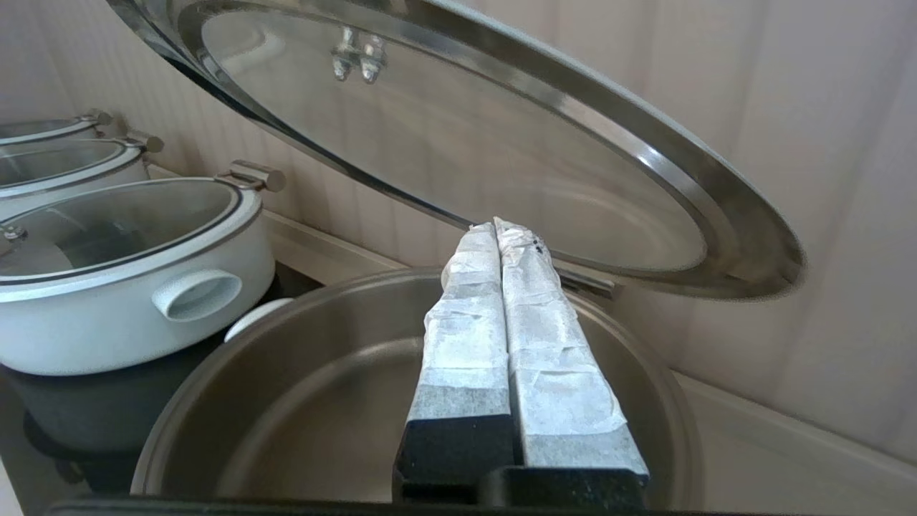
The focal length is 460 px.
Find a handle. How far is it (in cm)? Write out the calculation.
Pixel: (195, 294)
Opposite edges: (190, 273), (205, 316)
Size in the image = √((205 - 190)² + (316 - 273)²) = 46 px
True size ≈ 4.7 cm
Depth = focal length × true size / size in the image = 460 × 4.7 / 46 = 47.0 cm
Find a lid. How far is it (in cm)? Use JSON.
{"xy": [94, 231], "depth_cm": 61.3}
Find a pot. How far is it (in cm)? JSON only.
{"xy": [301, 389], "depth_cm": 39.4}
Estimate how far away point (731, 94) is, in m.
0.308
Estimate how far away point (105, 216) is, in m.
0.641
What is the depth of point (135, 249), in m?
0.615
